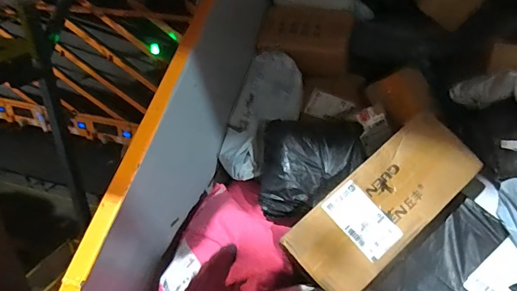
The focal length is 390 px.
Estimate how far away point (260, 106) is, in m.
0.88
